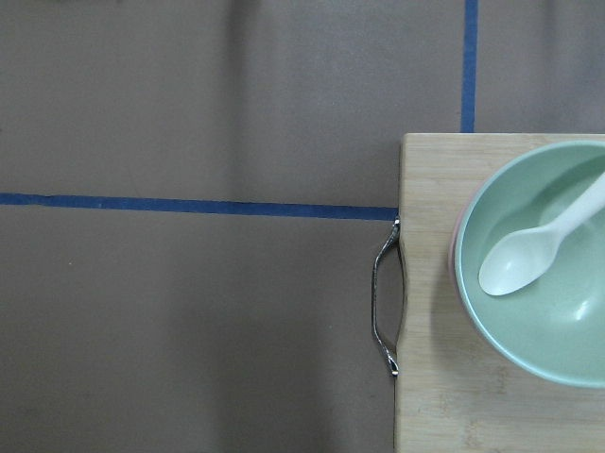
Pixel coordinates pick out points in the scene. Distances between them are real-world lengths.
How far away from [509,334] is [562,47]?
0.226 m

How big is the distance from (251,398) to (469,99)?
0.286 meters

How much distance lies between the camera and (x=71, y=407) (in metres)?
0.348

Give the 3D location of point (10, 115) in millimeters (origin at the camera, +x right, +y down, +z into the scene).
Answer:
(-247, -92, 367)

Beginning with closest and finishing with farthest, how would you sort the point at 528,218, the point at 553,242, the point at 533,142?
the point at 553,242
the point at 528,218
the point at 533,142

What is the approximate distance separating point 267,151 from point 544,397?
0.889ft

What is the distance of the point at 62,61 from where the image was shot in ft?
1.200

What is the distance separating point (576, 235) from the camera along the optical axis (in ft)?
0.951

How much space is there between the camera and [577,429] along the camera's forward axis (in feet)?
1.000

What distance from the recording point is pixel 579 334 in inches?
10.84

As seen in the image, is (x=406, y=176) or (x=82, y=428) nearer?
(x=406, y=176)

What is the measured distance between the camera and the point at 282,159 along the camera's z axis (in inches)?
13.64

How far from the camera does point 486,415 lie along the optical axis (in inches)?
12.18

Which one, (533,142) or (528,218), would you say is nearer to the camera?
(528,218)

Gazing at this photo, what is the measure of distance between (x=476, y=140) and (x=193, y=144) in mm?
218

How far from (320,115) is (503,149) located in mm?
138

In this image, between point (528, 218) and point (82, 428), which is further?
point (82, 428)

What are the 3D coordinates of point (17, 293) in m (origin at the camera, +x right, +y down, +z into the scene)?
(-0.235, 0.056, 0.357)

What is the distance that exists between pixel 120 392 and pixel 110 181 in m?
0.169

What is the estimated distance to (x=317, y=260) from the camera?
1.115 feet

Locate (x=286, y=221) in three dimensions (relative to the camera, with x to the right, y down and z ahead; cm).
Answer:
(-1.3, -0.3, 34.4)

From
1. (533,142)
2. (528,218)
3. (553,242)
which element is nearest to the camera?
(553,242)

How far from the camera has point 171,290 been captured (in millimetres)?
348
